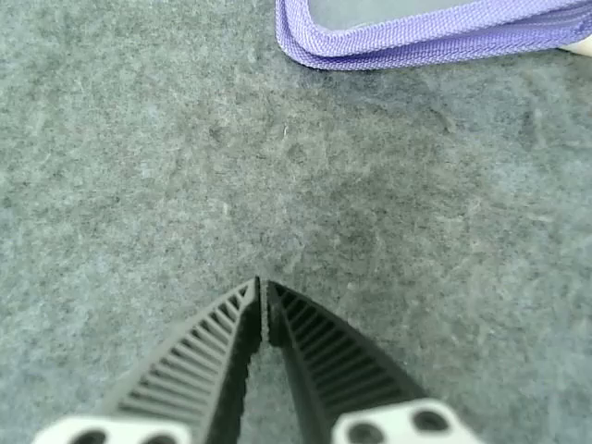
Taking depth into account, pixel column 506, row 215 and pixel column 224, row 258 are 0.109 metres apart.
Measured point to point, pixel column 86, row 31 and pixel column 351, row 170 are 0.114 metres apart.
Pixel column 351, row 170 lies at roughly 0.160 metres from the camera.
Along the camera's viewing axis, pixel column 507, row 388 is 0.154 metres out.
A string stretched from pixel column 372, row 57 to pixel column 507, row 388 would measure 0.134 metres.
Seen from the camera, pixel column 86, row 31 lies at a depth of 0.160 metres.
